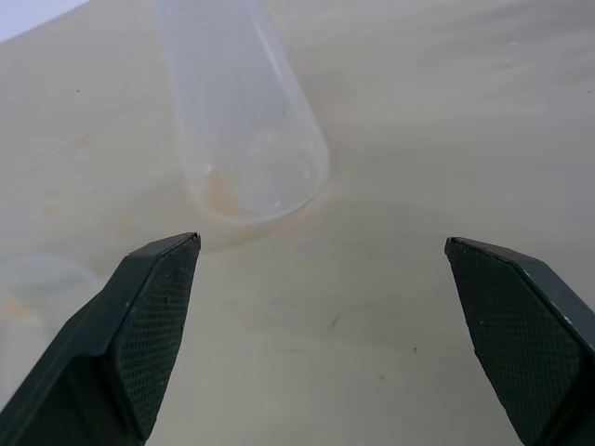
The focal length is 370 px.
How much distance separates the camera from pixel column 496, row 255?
8.0 centimetres
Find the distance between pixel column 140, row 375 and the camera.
6.4 centimetres
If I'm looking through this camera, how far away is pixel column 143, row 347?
6.5 centimetres
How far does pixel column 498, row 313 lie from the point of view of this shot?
7.7 centimetres
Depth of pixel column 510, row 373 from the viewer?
7.3 centimetres
